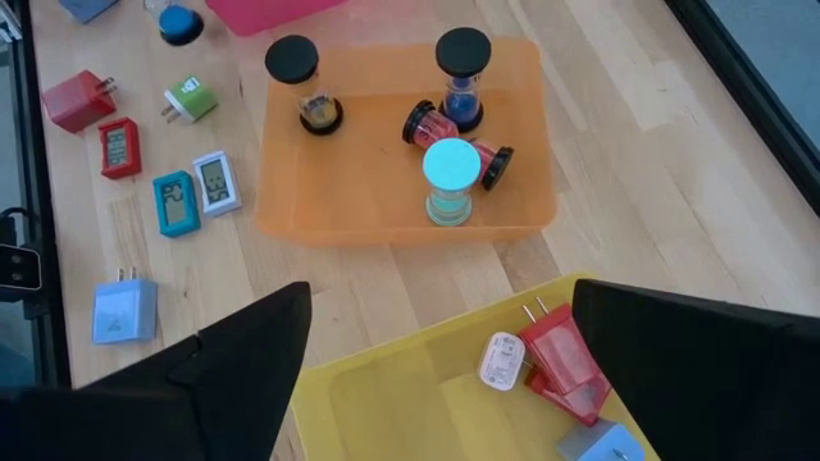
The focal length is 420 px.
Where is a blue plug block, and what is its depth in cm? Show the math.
Pixel: (123, 299)
Edges: (124, 281), (124, 341)
Size in pixels = 341 − 281 = 60 px
Physical size ≈ 5.5 cm
Depth = focal length × physical size ÷ size in pixels = 420 × 5.5 ÷ 60 = 38.5 cm
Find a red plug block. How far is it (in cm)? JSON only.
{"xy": [78, 101], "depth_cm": 45.1}
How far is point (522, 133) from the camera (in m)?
0.428
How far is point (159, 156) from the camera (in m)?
0.454
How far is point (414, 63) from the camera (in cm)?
41.4
